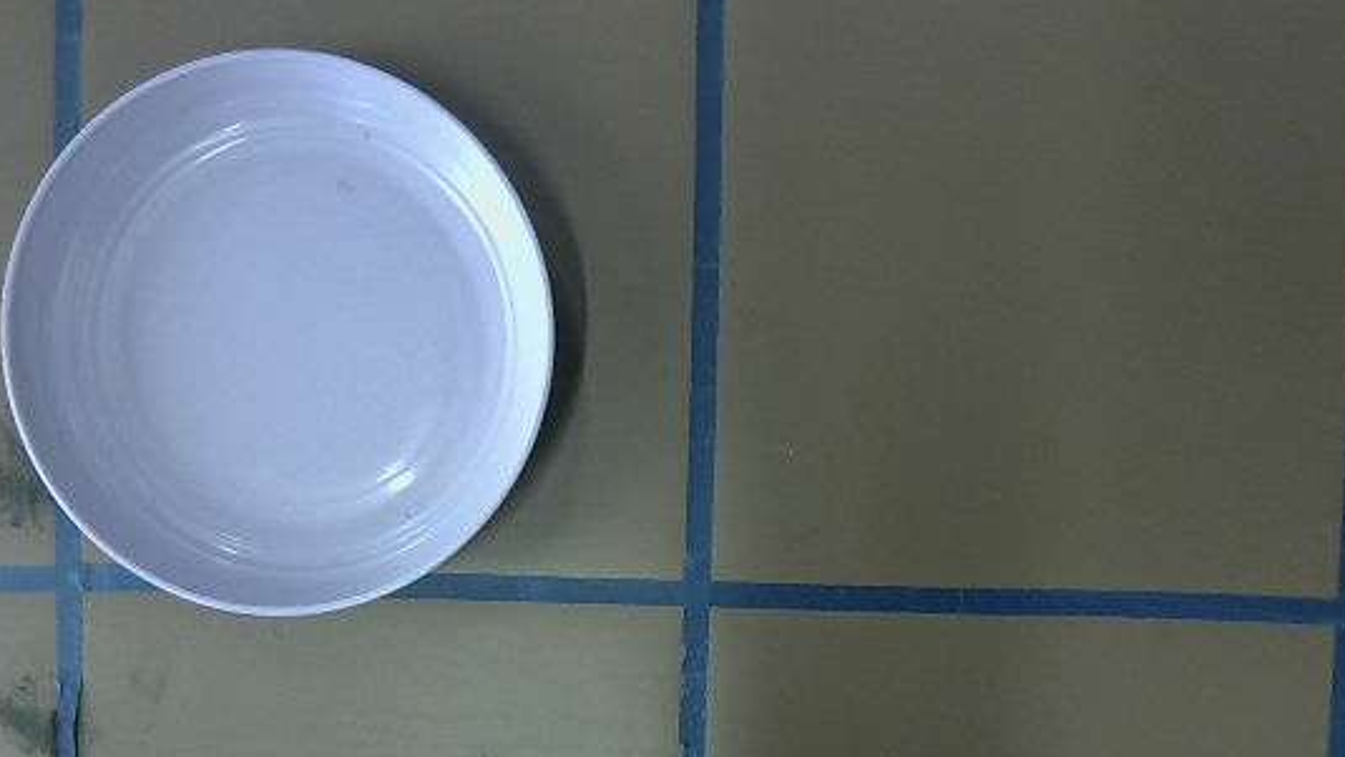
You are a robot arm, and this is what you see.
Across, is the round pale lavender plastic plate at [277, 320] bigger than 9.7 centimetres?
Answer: Yes
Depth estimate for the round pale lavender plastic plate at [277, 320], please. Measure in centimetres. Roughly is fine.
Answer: About 43 centimetres from the camera.
